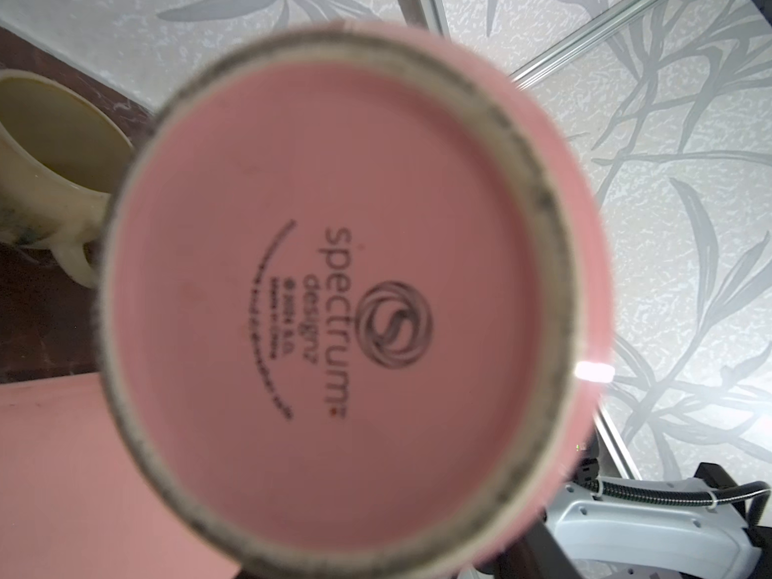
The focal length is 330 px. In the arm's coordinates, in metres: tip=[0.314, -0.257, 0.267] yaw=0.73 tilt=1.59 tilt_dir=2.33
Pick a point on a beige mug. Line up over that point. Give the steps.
Beige mug: pixel (33, 171)
Going straight down, the gripper lands: below the image
Gap right in the image ≈ -0.174 m
Gap up in the image ≈ 0.146 m
Image right, in the arm's axes = (cos(yaw), sin(yaw)) = (cos(0.73), sin(0.73)) = (0.745, 0.667)
Image up, in the arm's axes = (-sin(yaw), cos(yaw)) = (-0.667, 0.745)
Move = gap right × image right + gap up × image up = -0.174 × (0.745, 0.667) + 0.146 × (-0.667, 0.745) = (-0.227, -0.007) m
New position = tip + move = (0.314, -0.257) + (-0.227, -0.007) = (0.087, -0.264) m
Length of the move = √((-0.227)² + (-0.007)²) = 0.227 m
Lined up before moving (within 0.02 m)? 0.227 ≥ 0.02, so no
